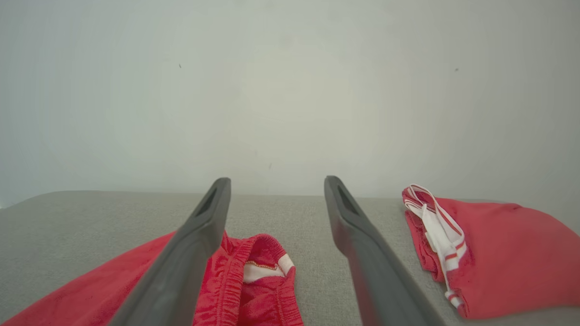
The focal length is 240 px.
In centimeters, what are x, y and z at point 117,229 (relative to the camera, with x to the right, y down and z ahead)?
(-25.7, 9.8, 33.5)

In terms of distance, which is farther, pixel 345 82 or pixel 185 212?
pixel 345 82

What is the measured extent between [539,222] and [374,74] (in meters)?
0.356

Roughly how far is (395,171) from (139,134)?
648 millimetres

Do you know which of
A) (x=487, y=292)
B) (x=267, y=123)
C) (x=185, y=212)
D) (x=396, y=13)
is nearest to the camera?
(x=487, y=292)

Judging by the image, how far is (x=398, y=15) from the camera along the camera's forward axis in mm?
449

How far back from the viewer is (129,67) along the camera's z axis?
56.0cm

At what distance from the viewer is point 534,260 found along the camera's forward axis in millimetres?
227

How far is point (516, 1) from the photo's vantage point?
408mm

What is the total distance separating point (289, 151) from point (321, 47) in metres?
0.229

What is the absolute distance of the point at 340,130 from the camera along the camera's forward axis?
53.4 cm

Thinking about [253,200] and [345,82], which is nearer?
[253,200]

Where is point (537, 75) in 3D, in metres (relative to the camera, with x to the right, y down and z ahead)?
(0.468, -0.166, 0.437)

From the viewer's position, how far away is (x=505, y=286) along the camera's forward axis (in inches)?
8.00

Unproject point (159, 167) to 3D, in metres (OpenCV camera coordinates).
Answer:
(-0.357, 0.012, 0.637)

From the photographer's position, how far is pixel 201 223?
7.8 centimetres

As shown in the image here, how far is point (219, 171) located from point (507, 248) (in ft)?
1.850

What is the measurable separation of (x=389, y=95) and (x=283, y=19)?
0.857ft

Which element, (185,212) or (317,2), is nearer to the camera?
(185,212)

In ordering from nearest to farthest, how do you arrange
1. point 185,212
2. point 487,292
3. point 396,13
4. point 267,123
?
point 487,292 < point 185,212 < point 396,13 < point 267,123

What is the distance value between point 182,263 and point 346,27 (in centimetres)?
51.8

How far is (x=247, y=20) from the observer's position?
1.615 ft

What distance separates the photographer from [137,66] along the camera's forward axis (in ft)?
1.825
